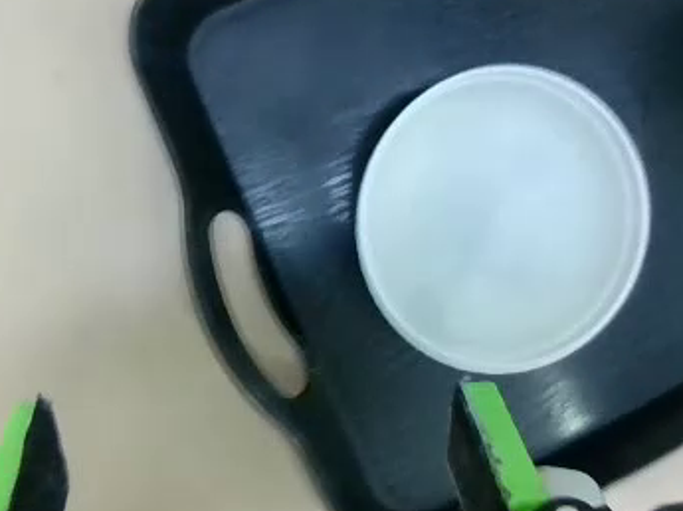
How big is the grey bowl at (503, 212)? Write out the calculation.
Real span ~ 11.7 cm
Edge pixels: (502, 64), (502, 373)
Span in pixels = 373 - 64 = 309 px
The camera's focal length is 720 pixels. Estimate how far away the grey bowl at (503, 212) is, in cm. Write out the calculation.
Distance = focal length * real span / span in pixels = 720 * 11.7 / 309 = 27.3 cm
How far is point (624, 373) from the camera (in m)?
0.319
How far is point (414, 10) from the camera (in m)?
0.312
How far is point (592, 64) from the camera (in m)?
0.314
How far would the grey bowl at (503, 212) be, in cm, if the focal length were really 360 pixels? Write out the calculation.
Distance = focal length * real span / span in pixels = 360 * 11.7 / 309 = 13.6 cm
